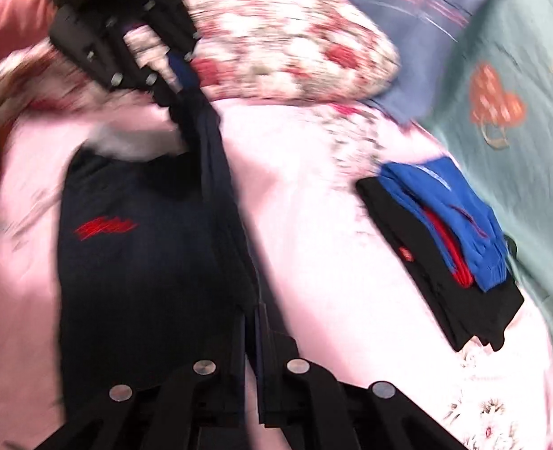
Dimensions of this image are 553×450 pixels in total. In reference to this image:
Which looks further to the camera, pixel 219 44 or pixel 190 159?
pixel 219 44

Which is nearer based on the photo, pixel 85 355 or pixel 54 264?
pixel 85 355

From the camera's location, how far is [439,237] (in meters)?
0.333

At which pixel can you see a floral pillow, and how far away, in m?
[291,36], 0.443 m

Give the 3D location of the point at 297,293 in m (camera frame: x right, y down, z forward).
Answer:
(0.023, 0.071, 0.279)

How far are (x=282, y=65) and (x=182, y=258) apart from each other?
39.5 centimetres

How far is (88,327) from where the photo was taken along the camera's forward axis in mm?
178

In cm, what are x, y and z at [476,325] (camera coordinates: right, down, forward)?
(28.3, 13.1, 28.9)

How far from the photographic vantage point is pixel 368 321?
0.284 metres

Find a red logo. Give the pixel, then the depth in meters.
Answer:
(105,227), 0.235 meters

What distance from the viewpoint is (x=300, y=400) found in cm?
6.6

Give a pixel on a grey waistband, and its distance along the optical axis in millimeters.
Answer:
[134, 144], 318 millimeters

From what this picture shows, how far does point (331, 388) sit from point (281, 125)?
441 mm

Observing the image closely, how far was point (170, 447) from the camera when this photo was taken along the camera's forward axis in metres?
0.042

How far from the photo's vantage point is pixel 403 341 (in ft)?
0.915

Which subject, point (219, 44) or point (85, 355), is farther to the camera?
point (219, 44)

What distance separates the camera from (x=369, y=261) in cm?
33.3

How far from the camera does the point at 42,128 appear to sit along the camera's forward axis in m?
0.286

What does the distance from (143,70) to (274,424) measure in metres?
0.220

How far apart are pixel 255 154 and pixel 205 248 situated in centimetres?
19.0
